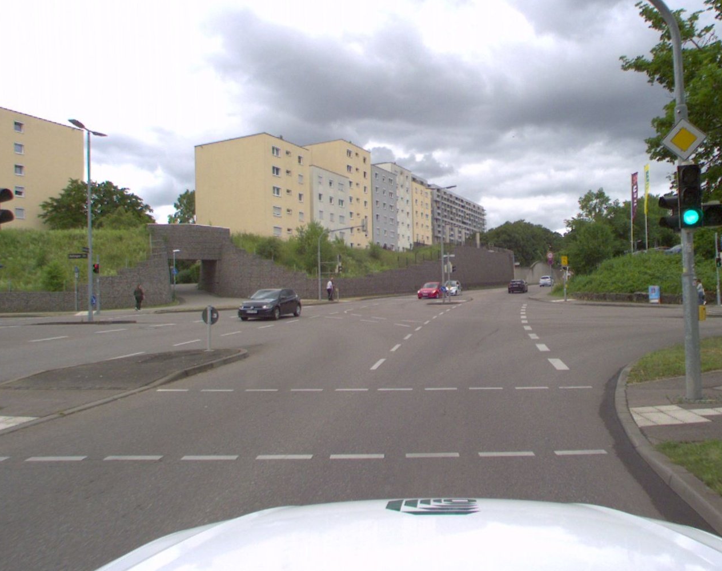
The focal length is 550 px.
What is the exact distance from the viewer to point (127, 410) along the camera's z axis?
770 centimetres

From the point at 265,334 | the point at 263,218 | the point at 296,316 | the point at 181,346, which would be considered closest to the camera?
the point at 181,346

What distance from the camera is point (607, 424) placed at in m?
6.01

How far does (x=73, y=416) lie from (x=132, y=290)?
35550 mm

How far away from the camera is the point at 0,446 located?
5.99 meters

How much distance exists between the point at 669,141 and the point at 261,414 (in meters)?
6.33

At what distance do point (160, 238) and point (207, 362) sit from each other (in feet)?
133

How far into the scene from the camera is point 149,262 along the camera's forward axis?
139 ft

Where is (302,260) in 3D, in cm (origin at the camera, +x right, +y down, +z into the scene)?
(-531, -230, 5392)

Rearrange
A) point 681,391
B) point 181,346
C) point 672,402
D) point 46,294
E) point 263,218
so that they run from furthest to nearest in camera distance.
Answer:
point 263,218 > point 46,294 > point 181,346 > point 681,391 > point 672,402

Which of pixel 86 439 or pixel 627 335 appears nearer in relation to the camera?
pixel 86 439

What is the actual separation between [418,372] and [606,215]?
47.0 meters

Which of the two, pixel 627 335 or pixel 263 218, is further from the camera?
pixel 263 218

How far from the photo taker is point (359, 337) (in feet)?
57.1

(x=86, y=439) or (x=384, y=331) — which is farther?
(x=384, y=331)

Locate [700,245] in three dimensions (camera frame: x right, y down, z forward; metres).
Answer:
(23.76, -2.78, 36.20)

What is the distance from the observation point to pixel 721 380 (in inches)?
305

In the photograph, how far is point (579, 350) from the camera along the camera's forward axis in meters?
12.9

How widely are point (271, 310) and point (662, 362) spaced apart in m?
19.2

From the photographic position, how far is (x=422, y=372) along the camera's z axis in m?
10.0

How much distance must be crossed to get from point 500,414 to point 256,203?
2748 inches

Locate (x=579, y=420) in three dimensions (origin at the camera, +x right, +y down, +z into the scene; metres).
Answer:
(2.52, 1.53, 6.08)

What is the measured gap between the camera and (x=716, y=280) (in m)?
32.7
